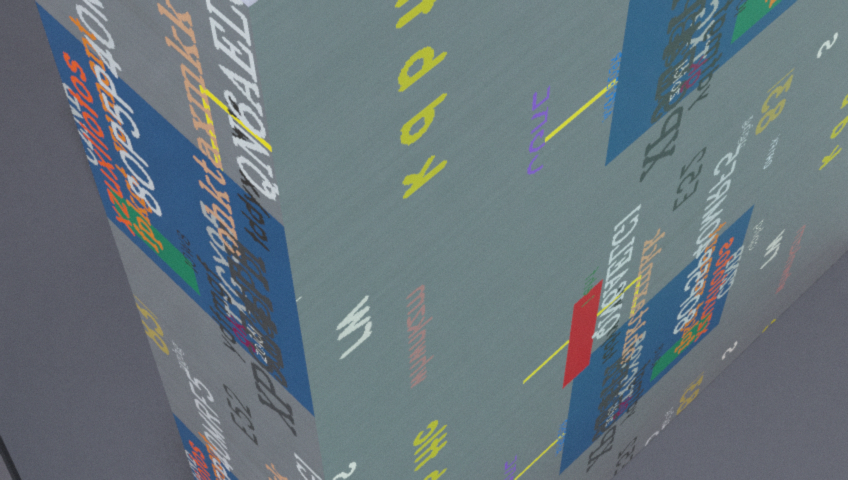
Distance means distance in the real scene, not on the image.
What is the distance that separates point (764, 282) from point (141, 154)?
0.238 m

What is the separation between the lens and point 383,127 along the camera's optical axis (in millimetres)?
219

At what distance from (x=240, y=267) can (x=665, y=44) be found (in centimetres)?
8.4

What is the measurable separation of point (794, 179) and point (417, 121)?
19.2 cm

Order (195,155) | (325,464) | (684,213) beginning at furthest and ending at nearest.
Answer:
1. (684,213)
2. (325,464)
3. (195,155)

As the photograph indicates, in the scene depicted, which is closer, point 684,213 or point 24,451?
point 684,213

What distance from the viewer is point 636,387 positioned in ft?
1.351

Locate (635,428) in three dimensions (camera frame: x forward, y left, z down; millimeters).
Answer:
(440, -57, 51)

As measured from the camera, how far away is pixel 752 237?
40.1cm

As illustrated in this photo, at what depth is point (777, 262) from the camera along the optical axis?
0.438 metres

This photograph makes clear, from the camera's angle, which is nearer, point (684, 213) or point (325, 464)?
point (325, 464)

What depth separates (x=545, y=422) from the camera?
1.216ft

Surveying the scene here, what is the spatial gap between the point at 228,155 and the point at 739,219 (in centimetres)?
19.4

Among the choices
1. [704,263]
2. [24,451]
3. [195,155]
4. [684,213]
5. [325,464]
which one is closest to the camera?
[195,155]

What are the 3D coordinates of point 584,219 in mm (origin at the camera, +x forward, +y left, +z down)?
(302, -30, -4)

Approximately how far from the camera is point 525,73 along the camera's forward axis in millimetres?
242

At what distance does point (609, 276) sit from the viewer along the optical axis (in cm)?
33.6

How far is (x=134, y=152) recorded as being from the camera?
24.8 centimetres

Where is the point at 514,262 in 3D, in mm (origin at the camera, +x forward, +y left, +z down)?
(289, -16, 4)

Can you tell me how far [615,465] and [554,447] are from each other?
6.5cm

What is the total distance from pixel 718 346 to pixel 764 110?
123 mm

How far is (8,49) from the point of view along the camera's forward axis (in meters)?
0.540
